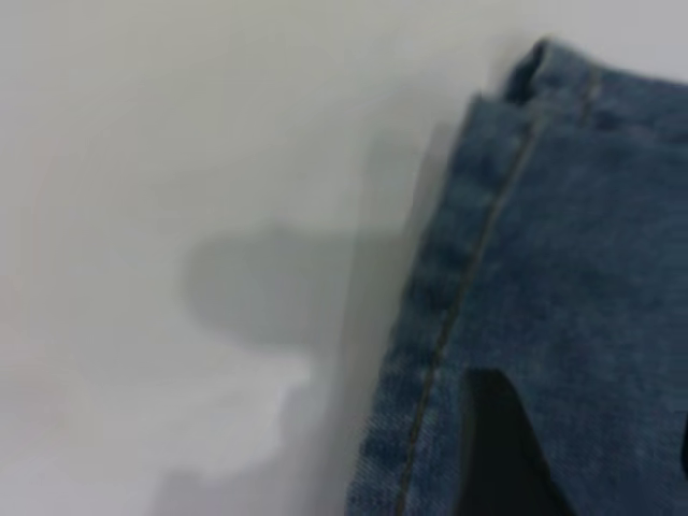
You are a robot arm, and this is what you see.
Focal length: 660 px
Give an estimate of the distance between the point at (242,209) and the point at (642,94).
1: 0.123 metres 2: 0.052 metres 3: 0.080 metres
1
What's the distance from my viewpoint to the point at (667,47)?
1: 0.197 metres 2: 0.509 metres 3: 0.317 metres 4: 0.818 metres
1
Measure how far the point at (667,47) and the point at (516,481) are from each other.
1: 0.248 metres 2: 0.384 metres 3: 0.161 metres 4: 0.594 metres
3
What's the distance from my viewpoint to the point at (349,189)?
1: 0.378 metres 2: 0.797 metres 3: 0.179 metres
3
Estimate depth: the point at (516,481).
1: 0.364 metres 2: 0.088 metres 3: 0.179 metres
2
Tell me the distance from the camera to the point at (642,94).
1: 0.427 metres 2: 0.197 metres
2
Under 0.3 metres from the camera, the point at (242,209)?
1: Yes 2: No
1
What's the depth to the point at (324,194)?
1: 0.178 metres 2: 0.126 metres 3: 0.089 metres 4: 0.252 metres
1
